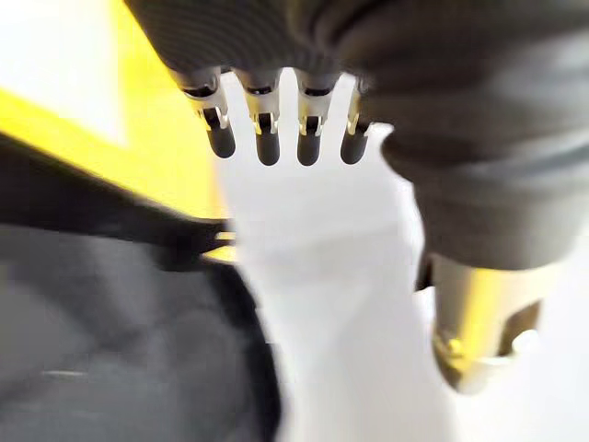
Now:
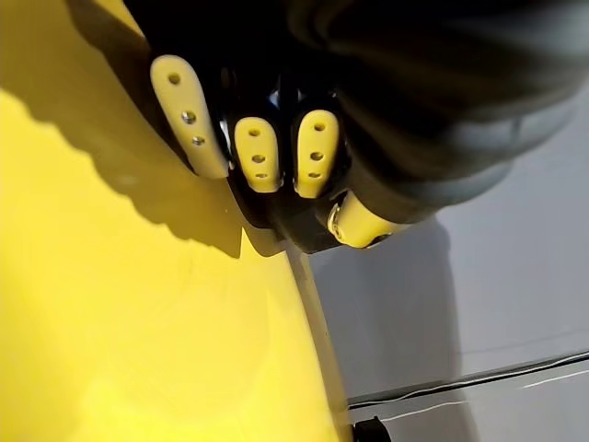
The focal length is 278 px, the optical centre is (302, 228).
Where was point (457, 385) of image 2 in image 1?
out of view
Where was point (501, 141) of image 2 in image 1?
moved
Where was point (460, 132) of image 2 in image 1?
moved
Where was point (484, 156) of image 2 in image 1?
moved
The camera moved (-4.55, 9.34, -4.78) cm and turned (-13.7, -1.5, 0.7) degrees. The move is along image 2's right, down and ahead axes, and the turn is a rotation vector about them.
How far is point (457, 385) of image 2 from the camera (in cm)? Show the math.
In image 1: out of view, so can't triangulate
Depth by eye ~ 66.9 cm
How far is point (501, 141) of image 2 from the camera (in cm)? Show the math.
In image 1: it moved, so can't triangulate
Depth by eye ~ 6.4 cm
